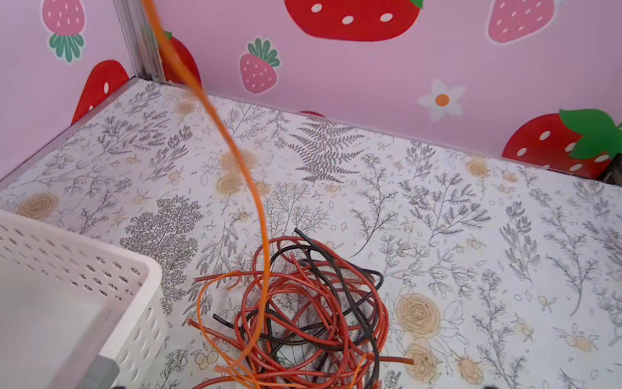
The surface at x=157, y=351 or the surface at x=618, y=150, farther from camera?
the surface at x=618, y=150
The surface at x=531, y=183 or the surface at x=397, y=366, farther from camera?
the surface at x=531, y=183
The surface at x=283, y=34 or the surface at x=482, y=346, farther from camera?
the surface at x=283, y=34
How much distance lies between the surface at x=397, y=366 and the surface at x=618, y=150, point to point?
roughly 43 cm
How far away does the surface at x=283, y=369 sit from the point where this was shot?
roughly 27 cm
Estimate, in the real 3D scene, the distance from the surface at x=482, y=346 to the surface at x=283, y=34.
roughly 44 cm
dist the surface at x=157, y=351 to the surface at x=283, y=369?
roughly 10 cm
